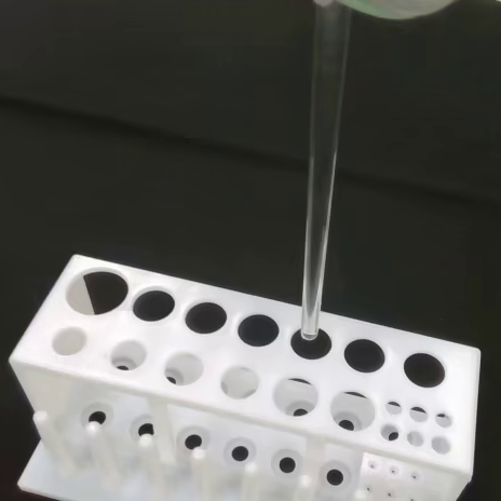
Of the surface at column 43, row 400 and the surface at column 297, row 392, the surface at column 43, row 400 is lower.
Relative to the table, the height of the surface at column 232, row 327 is nine centimetres.
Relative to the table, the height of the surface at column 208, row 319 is eight centimetres.
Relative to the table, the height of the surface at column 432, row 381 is eight centimetres.
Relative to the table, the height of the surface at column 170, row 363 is eight centimetres.
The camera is thirty-eight centimetres above the table.
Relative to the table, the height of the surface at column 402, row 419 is nine centimetres.
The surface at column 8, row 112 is zero centimetres above the table.
